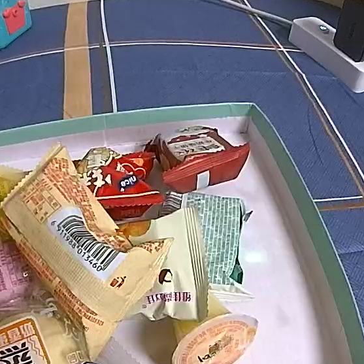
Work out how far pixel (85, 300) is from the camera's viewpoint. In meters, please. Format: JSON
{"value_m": 0.165}

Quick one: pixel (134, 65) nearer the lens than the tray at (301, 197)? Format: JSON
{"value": false}

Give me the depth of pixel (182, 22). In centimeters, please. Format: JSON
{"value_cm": 47.9}

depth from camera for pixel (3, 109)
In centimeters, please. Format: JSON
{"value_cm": 35.1}

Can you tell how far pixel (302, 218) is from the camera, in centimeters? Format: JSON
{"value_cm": 26.8}

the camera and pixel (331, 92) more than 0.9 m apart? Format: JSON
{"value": false}

